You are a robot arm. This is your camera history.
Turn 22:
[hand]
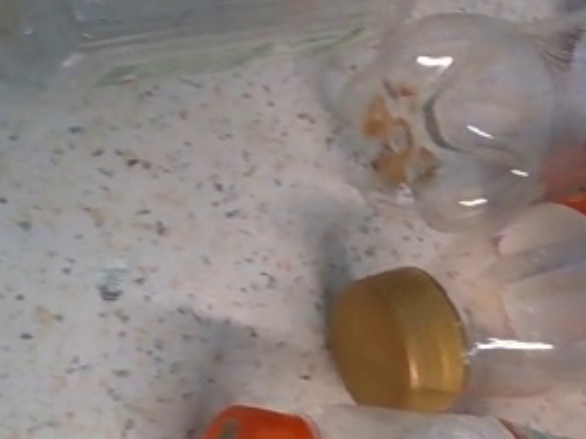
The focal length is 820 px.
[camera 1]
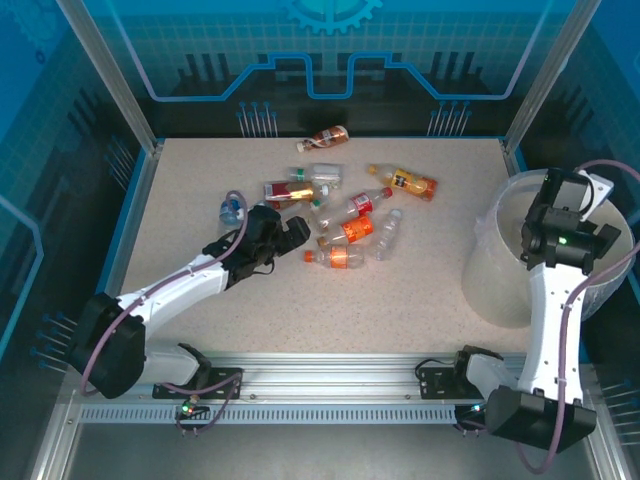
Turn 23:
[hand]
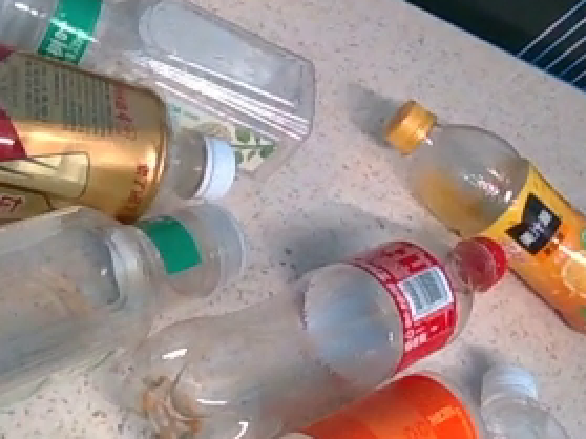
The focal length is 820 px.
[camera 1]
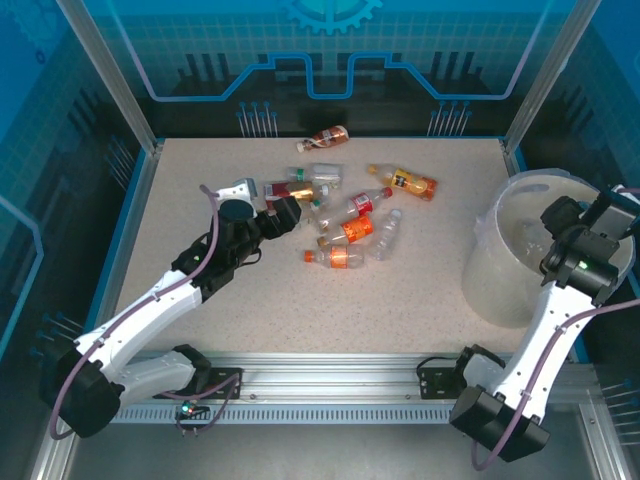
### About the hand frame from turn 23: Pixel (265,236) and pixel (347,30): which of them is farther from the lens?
Measured from the camera, the farther of pixel (265,236) and pixel (347,30) is pixel (347,30).

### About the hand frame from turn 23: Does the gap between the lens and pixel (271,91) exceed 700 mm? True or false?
False.

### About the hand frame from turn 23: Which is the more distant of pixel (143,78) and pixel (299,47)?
Of pixel (143,78) and pixel (299,47), the camera is farther from pixel (299,47).

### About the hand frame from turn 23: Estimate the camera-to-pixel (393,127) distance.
The depth of pixel (393,127) is 493 mm.

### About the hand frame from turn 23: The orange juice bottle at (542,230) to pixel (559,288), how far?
The distance separating the orange juice bottle at (542,230) and pixel (559,288) is roughly 45 mm.

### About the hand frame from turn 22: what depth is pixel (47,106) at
Pixel (47,106) appears at a camera distance of 207 mm.

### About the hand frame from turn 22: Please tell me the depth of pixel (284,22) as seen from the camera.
The camera sees pixel (284,22) at a depth of 193 mm.

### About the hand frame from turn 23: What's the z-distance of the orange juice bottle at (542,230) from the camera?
The estimated depth of the orange juice bottle at (542,230) from the camera is 497 mm.

